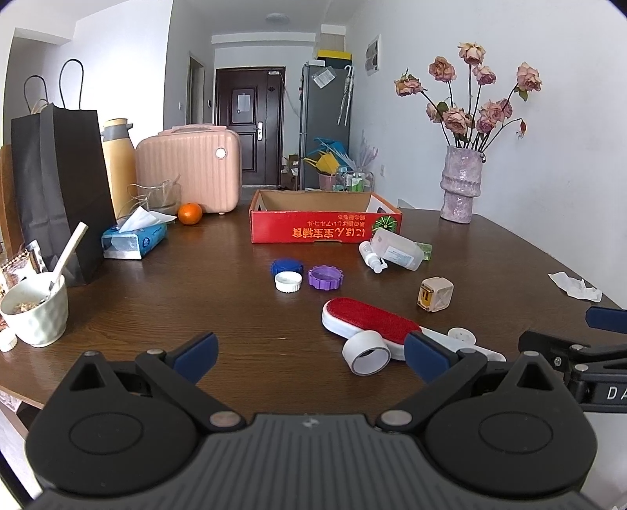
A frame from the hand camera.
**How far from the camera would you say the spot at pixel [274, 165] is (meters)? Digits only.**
4.89

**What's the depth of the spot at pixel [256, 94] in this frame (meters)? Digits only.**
4.32

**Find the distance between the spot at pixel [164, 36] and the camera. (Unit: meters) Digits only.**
2.02

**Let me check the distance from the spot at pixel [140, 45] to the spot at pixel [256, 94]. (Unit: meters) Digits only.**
2.54

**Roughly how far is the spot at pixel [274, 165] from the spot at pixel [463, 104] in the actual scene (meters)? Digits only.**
4.17

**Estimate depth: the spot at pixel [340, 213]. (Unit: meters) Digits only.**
0.60

